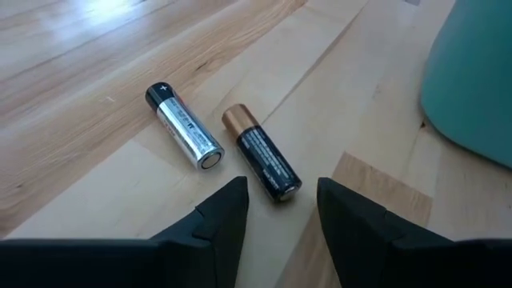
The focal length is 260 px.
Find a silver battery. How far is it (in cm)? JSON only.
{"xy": [183, 126], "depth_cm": 11.2}
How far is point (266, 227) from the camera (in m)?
0.10
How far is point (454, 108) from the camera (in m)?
0.13
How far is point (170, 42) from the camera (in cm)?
15.9
